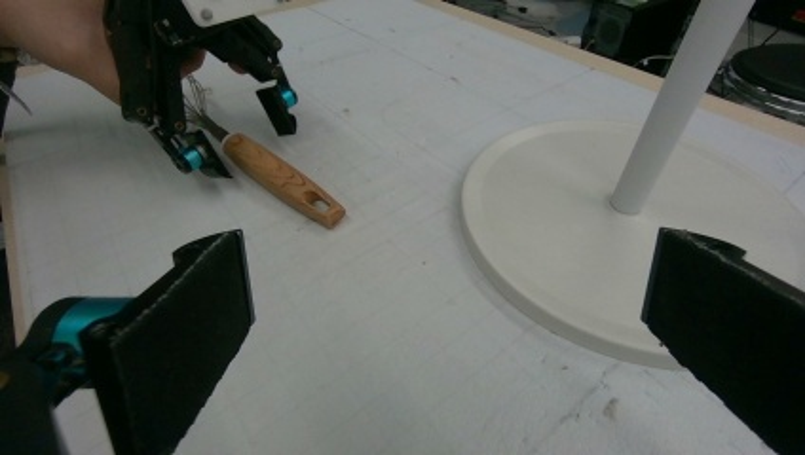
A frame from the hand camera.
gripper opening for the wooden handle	0.8 in
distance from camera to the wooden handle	11.3 in
